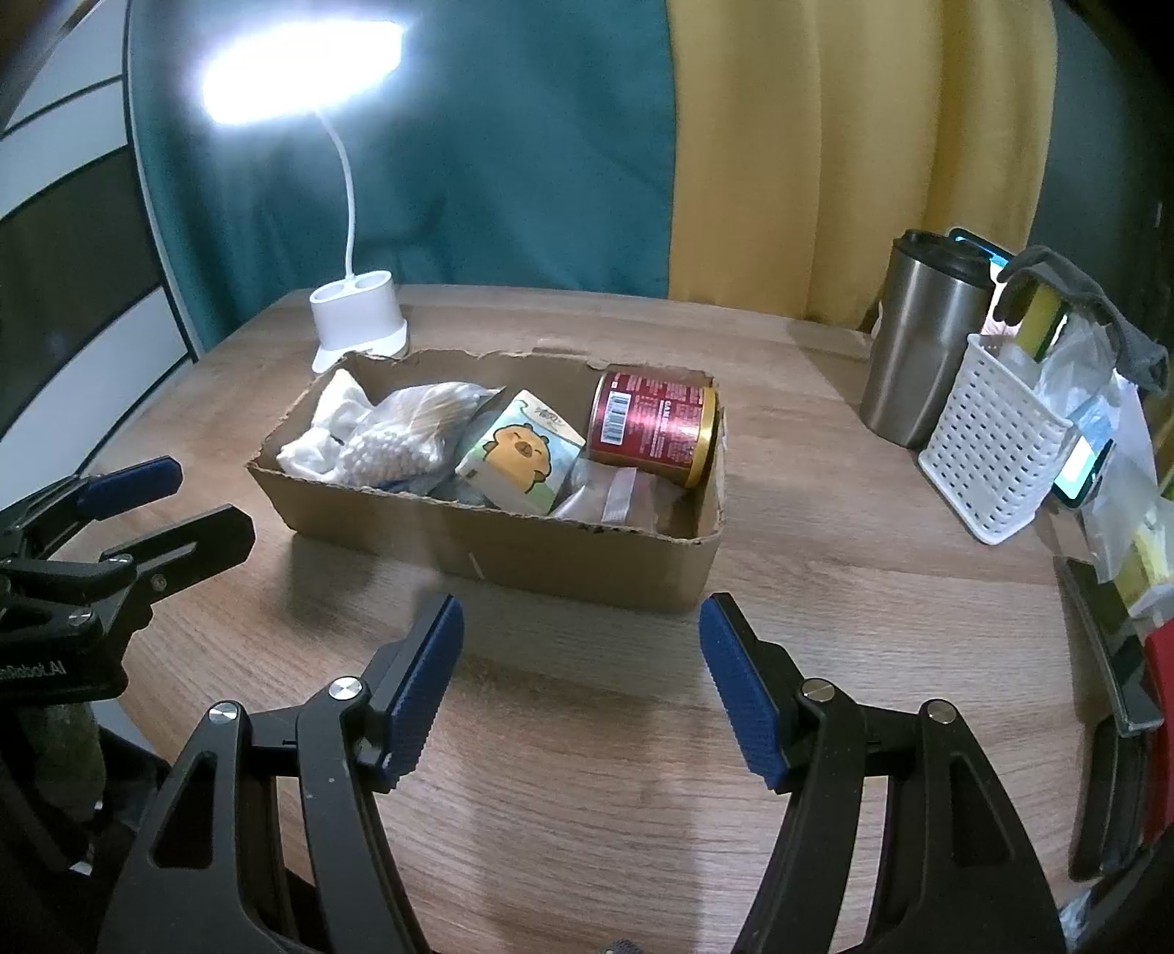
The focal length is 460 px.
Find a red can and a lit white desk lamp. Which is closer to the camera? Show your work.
Red can: at (654, 426), depth: about 22.3 cm
Lit white desk lamp: at (360, 323), depth: about 40.0 cm
Comparison: 22.3 < 40.0
Closer to the camera: red can
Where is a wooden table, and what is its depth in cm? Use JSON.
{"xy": [588, 793], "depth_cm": 16.1}
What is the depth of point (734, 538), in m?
0.254
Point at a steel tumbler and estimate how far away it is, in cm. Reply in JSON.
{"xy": [921, 338], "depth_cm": 24.2}
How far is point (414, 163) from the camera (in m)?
0.414
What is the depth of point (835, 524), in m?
0.255
